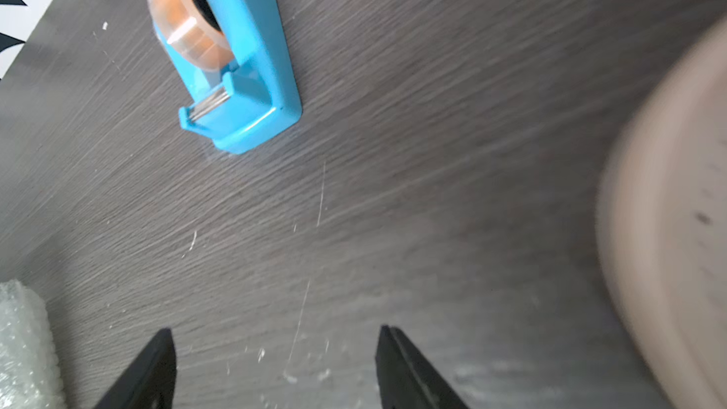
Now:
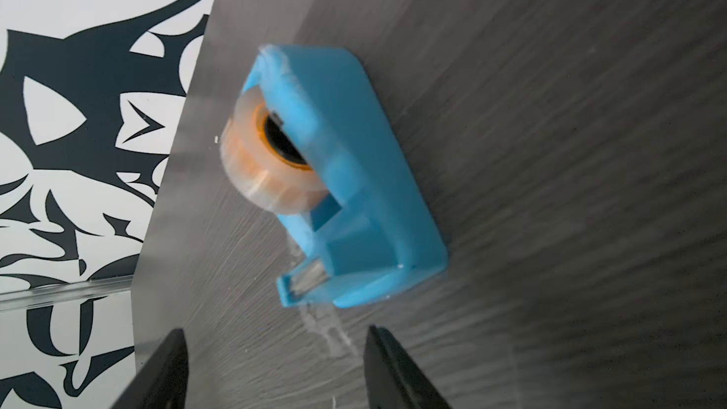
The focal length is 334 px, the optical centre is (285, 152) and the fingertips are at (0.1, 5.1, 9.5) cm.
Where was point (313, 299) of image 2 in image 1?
[205, 130]
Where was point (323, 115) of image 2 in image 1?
out of view
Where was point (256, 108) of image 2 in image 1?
out of view
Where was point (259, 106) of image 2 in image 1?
out of view
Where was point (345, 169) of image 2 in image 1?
[248, 36]
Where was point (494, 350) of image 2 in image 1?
[316, 166]
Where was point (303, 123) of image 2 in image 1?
out of view
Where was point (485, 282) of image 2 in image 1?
[319, 126]
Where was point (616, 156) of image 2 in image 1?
[395, 50]
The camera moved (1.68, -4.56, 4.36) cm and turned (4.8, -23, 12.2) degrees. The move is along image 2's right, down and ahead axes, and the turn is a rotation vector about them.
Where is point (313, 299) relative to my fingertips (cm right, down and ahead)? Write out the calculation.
Same point in image 1: (205, 130)
Lens distortion: small, but non-square pixels can throw off triangulation
Depth by eye ≈ 12.3 cm
Right of the camera ≈ 1.0 cm
Down from the camera ≈ 5.0 cm
From the fingertips = (right, down, depth) − fingertips = (1.0, 5.0, 12.3) − (0.1, 5.1, 9.5) = (0.9, -0.1, 2.8) cm
Between the fingers? no
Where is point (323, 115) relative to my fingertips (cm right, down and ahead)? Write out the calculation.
Same point in image 1: out of view, so can't triangulate
Depth by eye ≈ 11.9 cm
Right of the camera = (x − centre x) × depth / focal length = (323 − 285) × 11.9 / 334 = 1.4 cm
Down from the camera = (y − centre y) × depth / focal length = (115 − 152) × 11.9 / 334 = -1.3 cm
From the fingertips = (right, down, depth) − fingertips = (1.4, -1.3, 11.9) − (0.1, 5.1, 9.5) = (1.3, -6.4, 2.4) cm
Between the fingers? no
